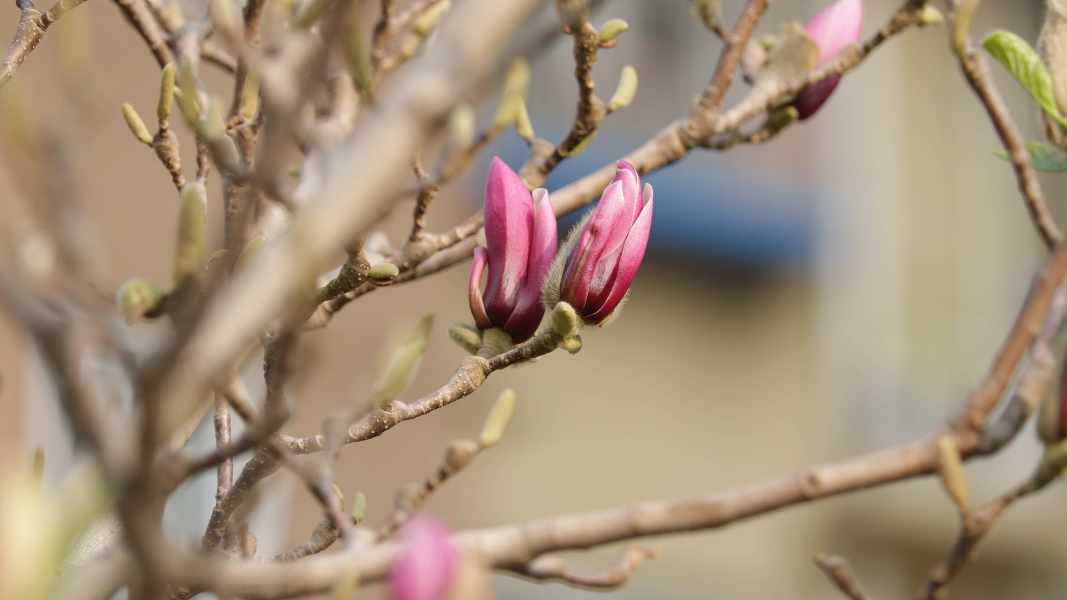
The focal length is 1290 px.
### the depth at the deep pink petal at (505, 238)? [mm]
486 mm

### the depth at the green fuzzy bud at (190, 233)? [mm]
328 mm

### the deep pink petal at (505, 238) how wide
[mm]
16 mm

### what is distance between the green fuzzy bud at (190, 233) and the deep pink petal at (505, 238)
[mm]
176 mm

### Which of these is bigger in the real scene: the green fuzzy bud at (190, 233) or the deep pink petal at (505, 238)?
The deep pink petal

